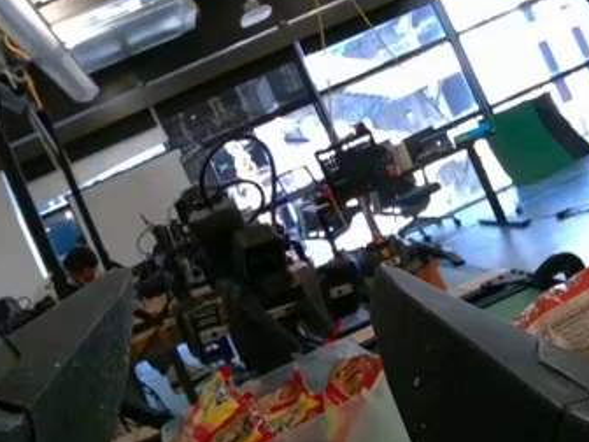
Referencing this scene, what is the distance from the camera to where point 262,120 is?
475.4 centimetres

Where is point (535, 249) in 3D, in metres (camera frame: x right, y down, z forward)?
(1.444, 0.172, 3.731)

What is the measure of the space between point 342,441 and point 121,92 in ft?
14.598

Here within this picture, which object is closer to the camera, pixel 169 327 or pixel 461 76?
pixel 169 327

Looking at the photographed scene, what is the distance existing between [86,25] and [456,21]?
2.946 m

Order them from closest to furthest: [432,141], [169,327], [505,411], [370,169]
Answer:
1. [505,411]
2. [169,327]
3. [370,169]
4. [432,141]

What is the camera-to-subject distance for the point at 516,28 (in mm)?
4908

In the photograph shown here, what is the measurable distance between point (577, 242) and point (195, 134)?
281.3cm

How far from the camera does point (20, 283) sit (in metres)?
3.675

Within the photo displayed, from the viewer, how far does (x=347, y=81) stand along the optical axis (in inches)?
188.42

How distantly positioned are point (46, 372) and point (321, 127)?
482.6 cm

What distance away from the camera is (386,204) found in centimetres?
357.9

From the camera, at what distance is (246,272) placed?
22.94 inches

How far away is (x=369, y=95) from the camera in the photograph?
4.817 meters

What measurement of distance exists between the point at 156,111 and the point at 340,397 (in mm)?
4389

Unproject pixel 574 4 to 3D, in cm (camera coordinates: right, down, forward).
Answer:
(225.1, -176.9, 496.8)

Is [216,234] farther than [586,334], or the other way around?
[216,234]

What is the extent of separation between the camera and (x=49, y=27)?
10.642 feet

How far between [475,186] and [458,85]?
938 mm

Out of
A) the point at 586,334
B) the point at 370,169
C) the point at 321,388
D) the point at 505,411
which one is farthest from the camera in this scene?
the point at 370,169

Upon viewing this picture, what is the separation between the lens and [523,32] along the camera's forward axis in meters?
4.916

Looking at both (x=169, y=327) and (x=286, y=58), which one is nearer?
(x=169, y=327)

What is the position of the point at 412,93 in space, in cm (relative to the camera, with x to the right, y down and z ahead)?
(94.8, -104.5, 486.1)
